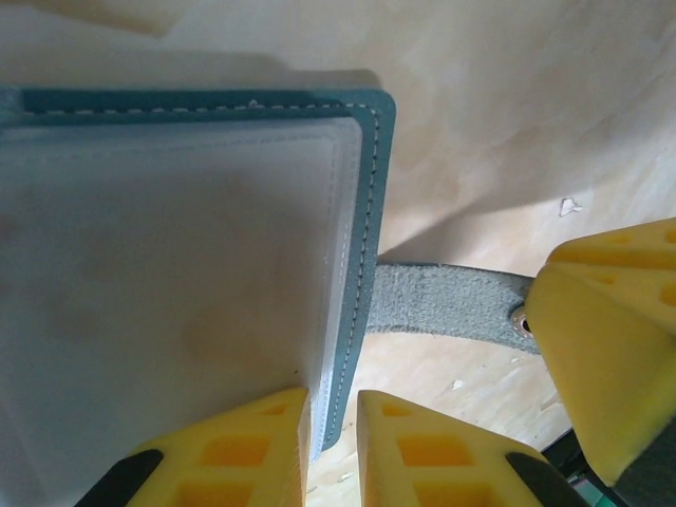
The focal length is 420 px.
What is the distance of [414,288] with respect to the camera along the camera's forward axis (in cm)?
10.6

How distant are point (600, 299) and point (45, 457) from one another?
0.340 ft

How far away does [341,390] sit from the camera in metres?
0.112

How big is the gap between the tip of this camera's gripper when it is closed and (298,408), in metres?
0.017

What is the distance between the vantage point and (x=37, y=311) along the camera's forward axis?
2.34 inches

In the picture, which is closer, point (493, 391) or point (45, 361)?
point (45, 361)

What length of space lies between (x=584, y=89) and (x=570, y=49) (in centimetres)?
1.6

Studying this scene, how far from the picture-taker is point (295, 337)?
91mm

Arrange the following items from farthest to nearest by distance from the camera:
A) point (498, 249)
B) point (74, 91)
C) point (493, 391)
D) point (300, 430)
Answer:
point (493, 391)
point (498, 249)
point (300, 430)
point (74, 91)

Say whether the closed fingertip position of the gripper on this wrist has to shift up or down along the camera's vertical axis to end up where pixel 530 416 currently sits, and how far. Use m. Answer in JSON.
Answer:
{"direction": "down", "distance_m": 0.061}

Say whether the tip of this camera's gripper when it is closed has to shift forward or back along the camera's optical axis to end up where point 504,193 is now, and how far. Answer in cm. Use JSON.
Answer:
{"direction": "forward", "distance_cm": 2.4}

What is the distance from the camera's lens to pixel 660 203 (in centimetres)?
18.9

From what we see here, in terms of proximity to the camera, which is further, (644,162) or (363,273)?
(644,162)

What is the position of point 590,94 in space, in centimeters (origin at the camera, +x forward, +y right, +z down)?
(11.7, 7.4, -4.6)

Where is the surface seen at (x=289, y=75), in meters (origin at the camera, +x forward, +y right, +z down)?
(0.068, -0.007, -0.030)

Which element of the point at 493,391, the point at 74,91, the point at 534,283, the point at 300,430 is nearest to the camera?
the point at 74,91

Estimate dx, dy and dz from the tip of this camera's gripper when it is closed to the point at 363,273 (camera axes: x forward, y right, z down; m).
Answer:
(0.000, 0.007, -0.031)

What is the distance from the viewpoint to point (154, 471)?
58 millimetres

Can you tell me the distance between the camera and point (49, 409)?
6.8 cm

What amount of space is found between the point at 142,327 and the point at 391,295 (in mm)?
60

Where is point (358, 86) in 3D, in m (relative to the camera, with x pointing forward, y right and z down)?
(0.076, 0.005, -0.031)

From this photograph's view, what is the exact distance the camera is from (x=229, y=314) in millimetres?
78

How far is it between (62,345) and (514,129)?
10.9 cm

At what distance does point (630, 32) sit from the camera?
112mm

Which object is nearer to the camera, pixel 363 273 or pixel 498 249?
pixel 363 273
